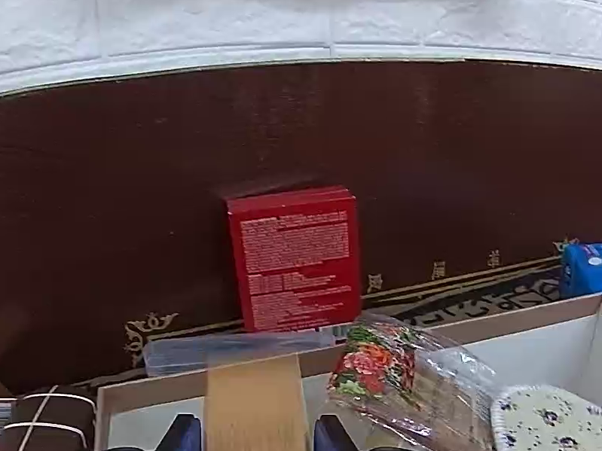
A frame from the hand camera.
### Which one's further back, the red box at pixel (297, 239) or the cardboard box at pixel (590, 348)? Reply in plain English.
The red box is the more distant one.

### Would you say the red box at pixel (297, 239) is wider than 50 mm? (yes/no)
yes

### Find the real distance, not the image one, between the cardboard box at pixel (590, 348) and the red box at pixel (297, 239). Measure in mm. Reply in plain English.
Close to 213 mm.

